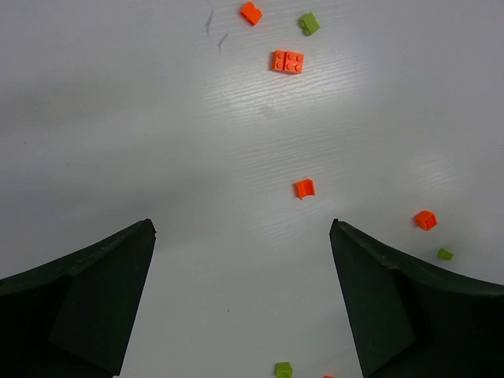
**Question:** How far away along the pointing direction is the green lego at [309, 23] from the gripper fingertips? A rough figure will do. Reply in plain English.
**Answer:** That'd be 0.20 meters.

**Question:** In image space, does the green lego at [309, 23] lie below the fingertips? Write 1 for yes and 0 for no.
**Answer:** 0.

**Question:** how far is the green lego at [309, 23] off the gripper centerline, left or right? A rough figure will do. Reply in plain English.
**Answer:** Looks like 0.06 meters right.

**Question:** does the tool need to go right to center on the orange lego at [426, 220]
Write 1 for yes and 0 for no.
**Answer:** 1

